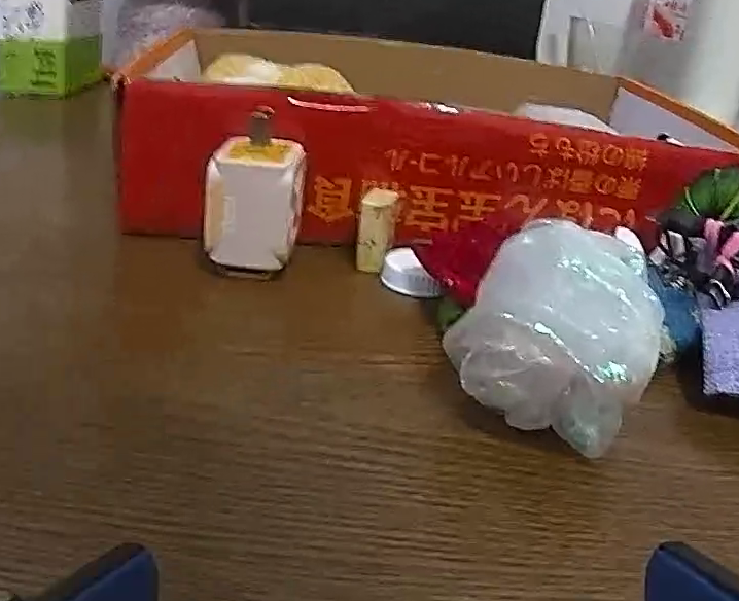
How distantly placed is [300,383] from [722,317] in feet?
0.543

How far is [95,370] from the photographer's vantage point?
245mm

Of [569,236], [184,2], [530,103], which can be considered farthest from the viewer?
[184,2]

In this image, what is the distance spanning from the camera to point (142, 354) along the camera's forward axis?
0.842 feet

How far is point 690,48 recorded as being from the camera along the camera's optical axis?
24.80 inches

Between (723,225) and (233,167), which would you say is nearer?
(233,167)

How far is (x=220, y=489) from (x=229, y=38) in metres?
0.407

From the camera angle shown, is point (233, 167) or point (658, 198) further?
point (658, 198)

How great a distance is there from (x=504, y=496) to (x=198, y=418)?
0.308 ft

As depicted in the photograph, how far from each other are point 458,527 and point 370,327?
0.110m

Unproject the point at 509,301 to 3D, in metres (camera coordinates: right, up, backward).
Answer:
(0.040, 0.000, -0.219)

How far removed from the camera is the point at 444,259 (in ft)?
0.954

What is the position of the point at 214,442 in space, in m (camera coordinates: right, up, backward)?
(-0.045, -0.041, -0.218)

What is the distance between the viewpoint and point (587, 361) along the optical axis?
0.204 meters

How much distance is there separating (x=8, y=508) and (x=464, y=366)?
13.7cm

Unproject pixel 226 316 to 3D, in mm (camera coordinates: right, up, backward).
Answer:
(-54, -6, -288)

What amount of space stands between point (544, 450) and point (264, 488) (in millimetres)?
88

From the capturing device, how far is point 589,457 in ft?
0.733

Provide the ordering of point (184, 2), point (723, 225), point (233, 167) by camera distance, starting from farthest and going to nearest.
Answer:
point (184, 2) > point (723, 225) > point (233, 167)

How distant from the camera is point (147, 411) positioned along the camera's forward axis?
0.228 m

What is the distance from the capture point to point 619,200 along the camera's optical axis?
35.8 centimetres

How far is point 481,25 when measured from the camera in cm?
64.9

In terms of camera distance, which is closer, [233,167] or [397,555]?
[397,555]
